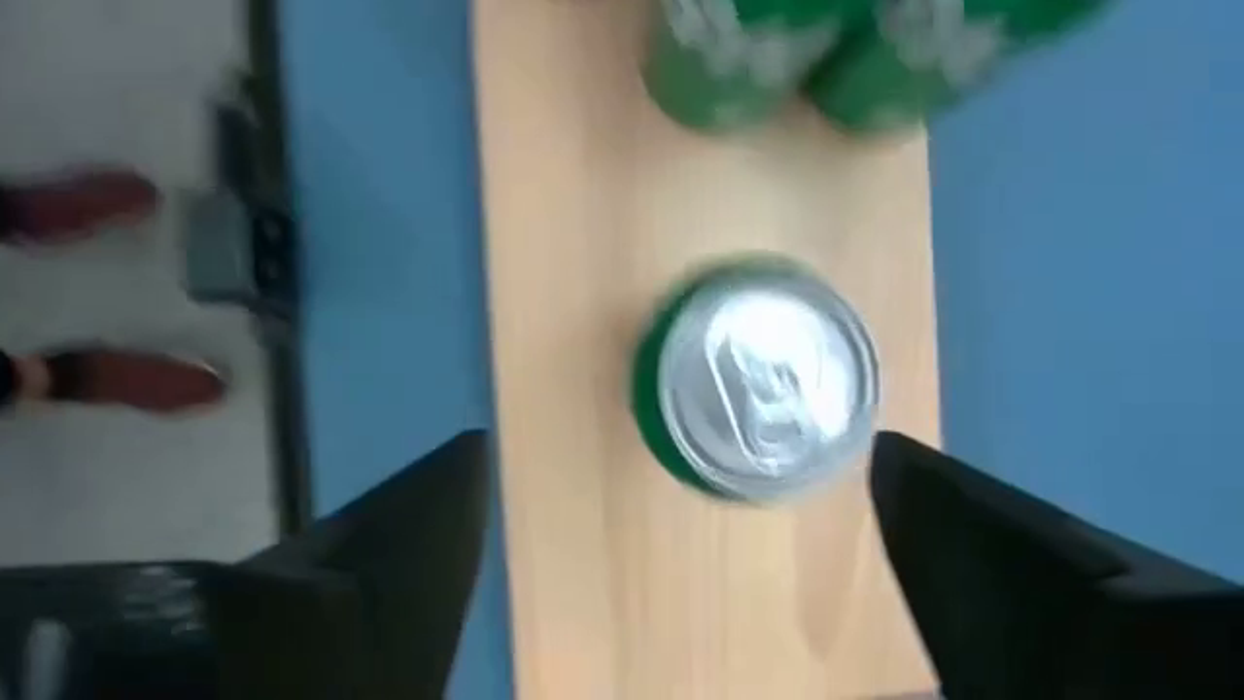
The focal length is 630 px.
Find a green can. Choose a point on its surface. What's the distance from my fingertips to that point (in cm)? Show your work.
Where the fingertips would meet: pixel (693, 460), depth ≈ 10.9 cm
Green can: pixel (753, 380), depth ≈ 14.1 cm
Forward = object depth − fingertip depth = 14.1 − 10.9 = 3.2 cm
Right of the fingertips ≈ 1.7 cm
Down from the fingertips ≈ -1.2 cm
Straight-line distance = √(forward² + right² + down²) = √(3.2² + 1.7² + (-1.2)²) = 3.8 cm
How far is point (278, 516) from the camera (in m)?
0.30
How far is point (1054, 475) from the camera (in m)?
0.33
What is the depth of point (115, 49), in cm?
102.5
